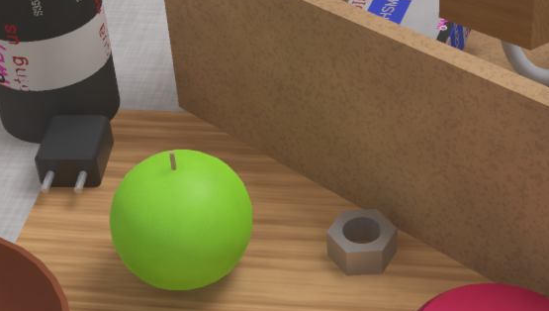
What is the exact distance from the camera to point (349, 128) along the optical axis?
0.561 metres

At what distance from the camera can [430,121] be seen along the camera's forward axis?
51.3 cm

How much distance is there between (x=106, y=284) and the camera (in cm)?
55.5

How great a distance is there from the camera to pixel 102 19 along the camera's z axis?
2.088 ft

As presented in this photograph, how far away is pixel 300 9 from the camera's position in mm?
542

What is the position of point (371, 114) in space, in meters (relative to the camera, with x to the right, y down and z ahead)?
(0.050, -0.021, 0.543)

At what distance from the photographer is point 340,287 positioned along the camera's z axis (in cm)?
54.3

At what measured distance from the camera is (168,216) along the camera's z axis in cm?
50.6

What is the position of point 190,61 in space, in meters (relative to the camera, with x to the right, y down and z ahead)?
(-0.051, -0.057, 0.641)

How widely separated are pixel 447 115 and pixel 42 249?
0.234 meters

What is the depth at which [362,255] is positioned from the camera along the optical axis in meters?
0.540

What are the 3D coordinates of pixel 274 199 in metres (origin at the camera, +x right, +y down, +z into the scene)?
(0.000, 0.025, 0.600)

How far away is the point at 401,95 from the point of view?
0.519m
